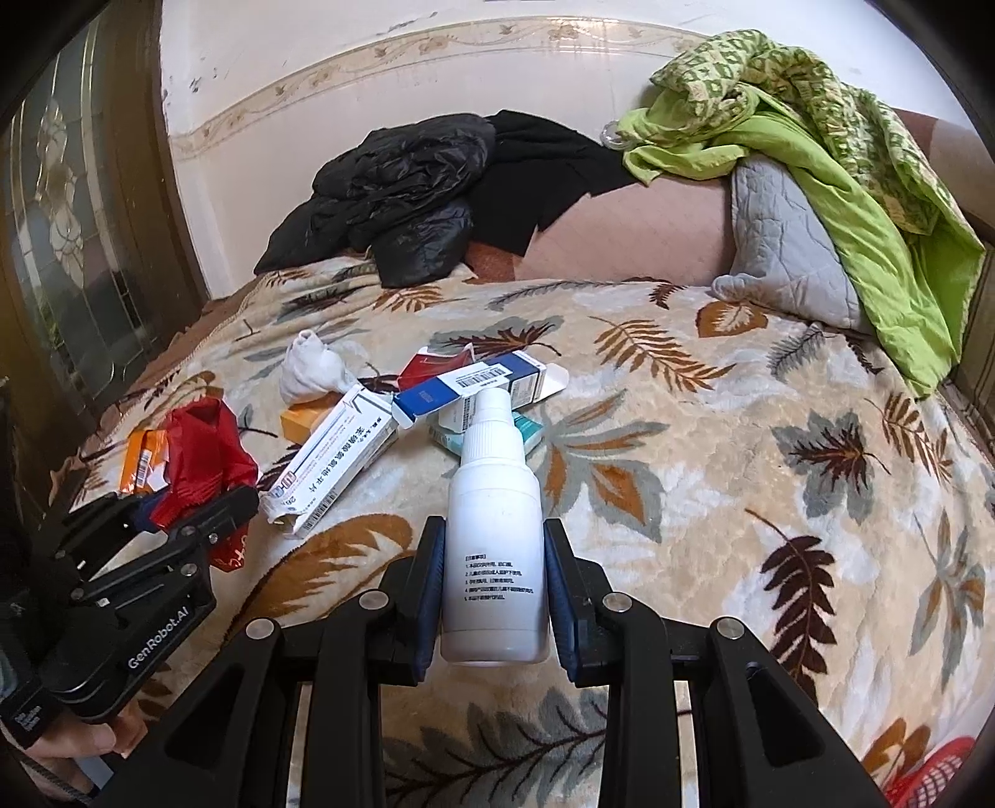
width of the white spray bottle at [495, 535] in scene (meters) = 0.03
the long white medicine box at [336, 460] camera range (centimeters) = 24
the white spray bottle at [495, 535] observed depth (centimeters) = 10
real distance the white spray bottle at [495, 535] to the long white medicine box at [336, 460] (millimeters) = 177
